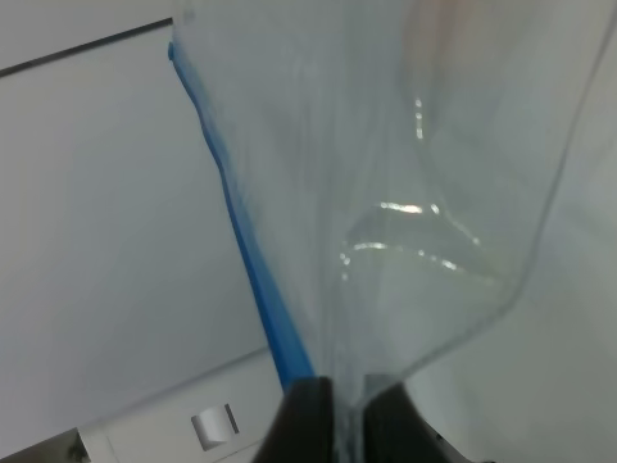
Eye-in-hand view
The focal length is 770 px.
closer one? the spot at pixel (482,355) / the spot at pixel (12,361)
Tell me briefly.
The spot at pixel (482,355) is nearer.
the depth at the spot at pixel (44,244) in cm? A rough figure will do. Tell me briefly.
It's about 70 cm away.
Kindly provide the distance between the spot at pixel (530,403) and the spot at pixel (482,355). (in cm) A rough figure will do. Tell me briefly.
Approximately 4 cm.
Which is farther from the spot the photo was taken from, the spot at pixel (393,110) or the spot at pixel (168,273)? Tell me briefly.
Farther: the spot at pixel (168,273)
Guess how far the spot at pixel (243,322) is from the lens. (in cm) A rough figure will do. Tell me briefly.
81 cm, roughly.
